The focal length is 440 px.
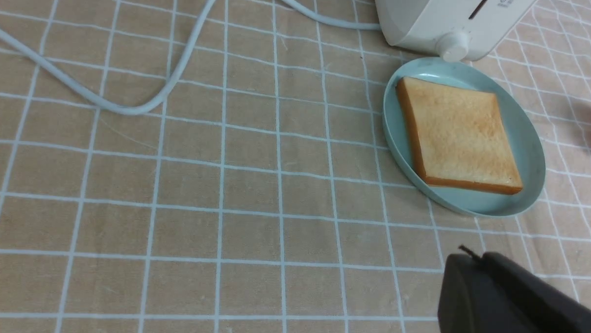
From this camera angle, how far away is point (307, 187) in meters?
0.384

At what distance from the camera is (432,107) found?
43.2 centimetres

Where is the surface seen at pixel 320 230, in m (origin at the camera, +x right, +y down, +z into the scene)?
(0.021, 0.054, 0.371)

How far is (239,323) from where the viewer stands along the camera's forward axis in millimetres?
313

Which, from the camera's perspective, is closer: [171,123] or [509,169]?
[171,123]

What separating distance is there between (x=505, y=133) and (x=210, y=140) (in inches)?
12.33

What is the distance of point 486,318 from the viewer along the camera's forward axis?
87mm

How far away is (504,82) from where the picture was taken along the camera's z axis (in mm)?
520

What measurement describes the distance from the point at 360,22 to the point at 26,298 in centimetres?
39.8

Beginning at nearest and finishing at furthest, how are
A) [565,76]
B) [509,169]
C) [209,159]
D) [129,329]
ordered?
[129,329] < [209,159] < [509,169] < [565,76]

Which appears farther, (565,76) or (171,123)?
(565,76)

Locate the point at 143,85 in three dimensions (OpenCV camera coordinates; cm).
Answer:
(-12.4, -6.7, 36.8)

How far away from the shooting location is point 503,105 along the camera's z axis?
18.96 inches

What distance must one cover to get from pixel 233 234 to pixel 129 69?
0.531 feet

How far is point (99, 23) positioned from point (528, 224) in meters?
0.438

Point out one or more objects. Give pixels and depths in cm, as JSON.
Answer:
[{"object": "plate", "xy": [530, 153], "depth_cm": 45.9}]

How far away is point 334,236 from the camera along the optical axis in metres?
0.373

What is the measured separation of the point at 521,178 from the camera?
426mm
